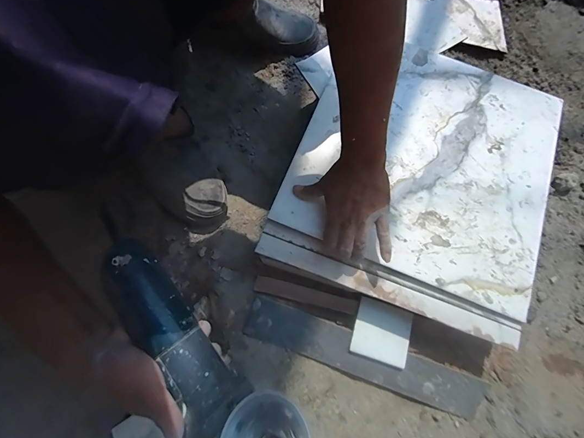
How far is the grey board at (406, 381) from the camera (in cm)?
51.1
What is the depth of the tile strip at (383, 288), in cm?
47.7
